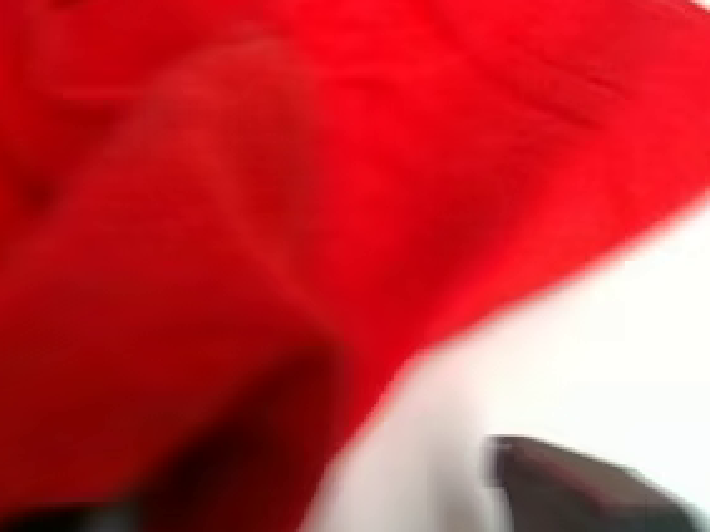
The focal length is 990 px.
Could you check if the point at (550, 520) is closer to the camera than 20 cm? Yes
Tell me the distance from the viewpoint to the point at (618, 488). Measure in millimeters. 80
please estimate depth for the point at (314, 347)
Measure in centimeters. 7.8
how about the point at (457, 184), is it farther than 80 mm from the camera Yes
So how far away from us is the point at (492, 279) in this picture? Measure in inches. 4.0
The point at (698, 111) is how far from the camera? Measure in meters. 0.116
